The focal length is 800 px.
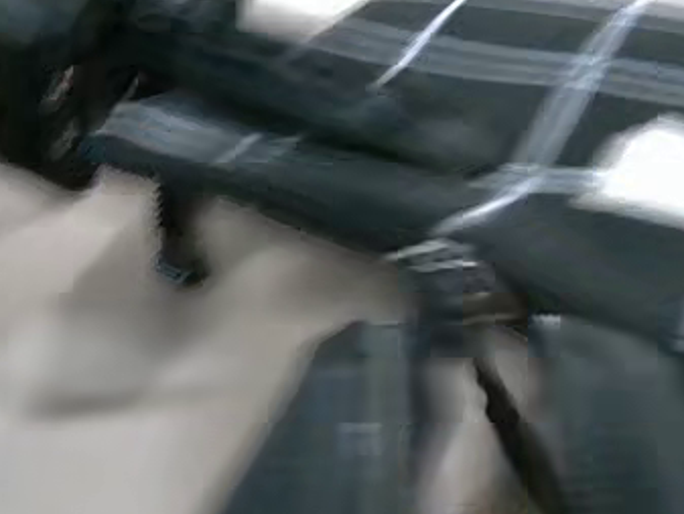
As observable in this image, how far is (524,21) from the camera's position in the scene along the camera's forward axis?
0.216m

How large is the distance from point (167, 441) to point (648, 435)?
0.143 metres

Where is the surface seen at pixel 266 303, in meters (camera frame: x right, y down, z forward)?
(-0.019, 0.012, 0.209)

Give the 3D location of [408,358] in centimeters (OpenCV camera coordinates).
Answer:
(0.7, 1.0, 8.2)

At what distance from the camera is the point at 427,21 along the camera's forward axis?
225mm

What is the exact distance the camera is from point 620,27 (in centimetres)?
21.1

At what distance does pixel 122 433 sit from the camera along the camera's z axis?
19.8cm

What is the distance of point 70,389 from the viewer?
213mm

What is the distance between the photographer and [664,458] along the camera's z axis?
65mm

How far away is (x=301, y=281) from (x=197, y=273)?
0.102ft

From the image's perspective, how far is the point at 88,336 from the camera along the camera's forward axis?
0.225 meters

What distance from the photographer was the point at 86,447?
7.81 inches

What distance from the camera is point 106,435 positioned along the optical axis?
19.9 cm

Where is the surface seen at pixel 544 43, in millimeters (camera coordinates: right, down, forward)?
(53, -56, 207)

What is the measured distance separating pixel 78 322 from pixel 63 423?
3.4 cm
